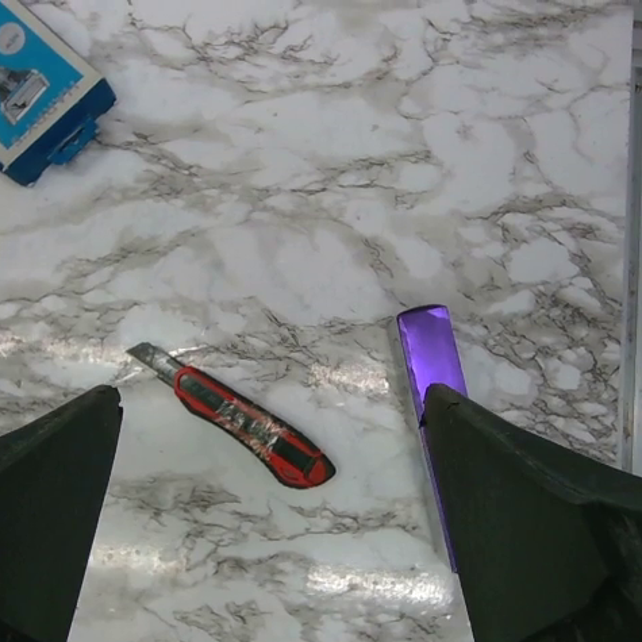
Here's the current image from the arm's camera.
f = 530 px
Prompt: To reach the blue-and-white box at 15,91 from the image centre, should the gripper move towards or away from the image's right edge?
Response: Away from.

Prompt: Which way should the gripper drift, left or right, to bump into the blue-and-white box at 15,91?
Response: Left.

